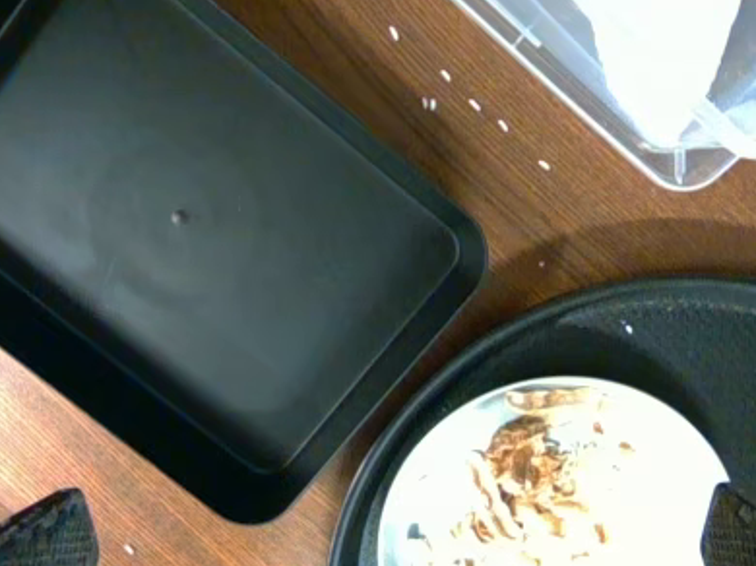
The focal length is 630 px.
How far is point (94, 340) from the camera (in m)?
0.335
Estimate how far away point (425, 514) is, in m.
0.336
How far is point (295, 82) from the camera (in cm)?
30.7
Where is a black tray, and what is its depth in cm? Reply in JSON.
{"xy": [86, 161], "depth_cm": 32.2}
